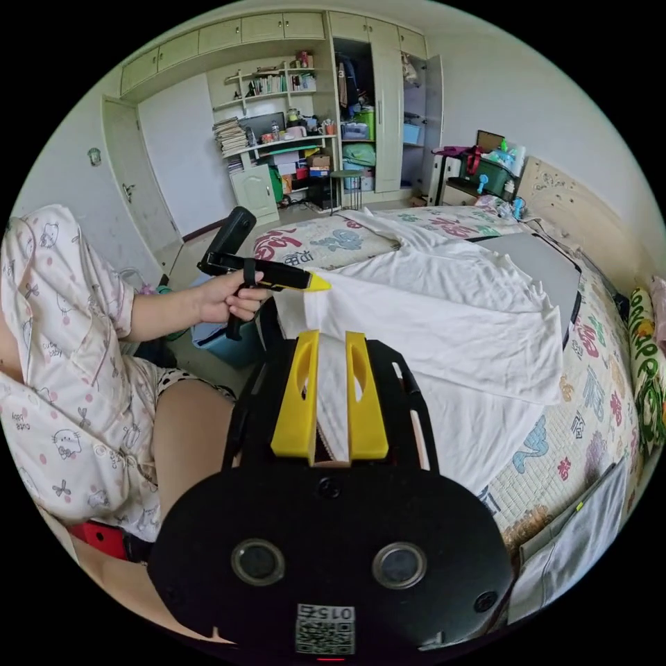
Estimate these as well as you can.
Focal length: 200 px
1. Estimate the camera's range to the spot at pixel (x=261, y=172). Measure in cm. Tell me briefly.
Measured from the camera, the spot at pixel (x=261, y=172) is 301 centimetres away.
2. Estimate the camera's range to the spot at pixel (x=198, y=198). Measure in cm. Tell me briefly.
Measured from the camera, the spot at pixel (x=198, y=198) is 322 centimetres away.
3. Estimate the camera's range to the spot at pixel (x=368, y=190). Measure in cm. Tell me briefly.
Measured from the camera, the spot at pixel (x=368, y=190) is 393 centimetres away.
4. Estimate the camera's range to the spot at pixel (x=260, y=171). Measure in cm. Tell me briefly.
Measured from the camera, the spot at pixel (x=260, y=171) is 299 centimetres away.
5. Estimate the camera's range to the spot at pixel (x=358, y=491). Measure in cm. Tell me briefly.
Measured from the camera, the spot at pixel (x=358, y=491) is 4 centimetres away.
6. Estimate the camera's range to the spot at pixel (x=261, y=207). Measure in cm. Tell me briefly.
Measured from the camera, the spot at pixel (x=261, y=207) is 361 centimetres away.
